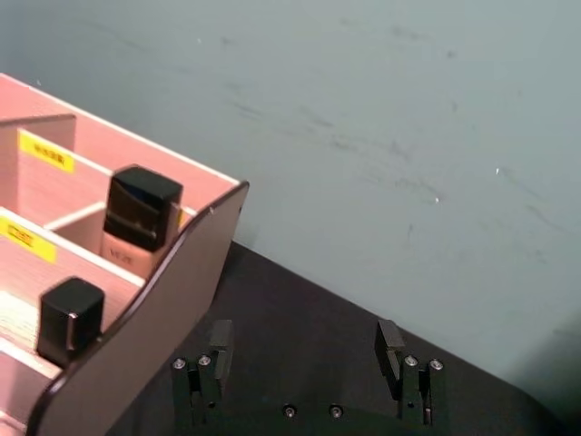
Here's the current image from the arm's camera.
the camera and the spot at (305,343) less than 140 mm apart? Nope.
quick check: the spot at (339,134) or the spot at (116,327) closer to cam? spot at (116,327)
How far does the spot at (309,393) lie from the point of view of this shot, in mm? 299
Distance of the spot at (461,369) from the lens, in mm? 394
I want to know how far the spot at (405,114) is from the camera. (Unit: mm) 362
What's the straight distance from the spot at (309,393) over to the spot at (305,343), in mm? 55
Where along the depth axis is the spot at (531,230), counting from the camera, in mm? 360
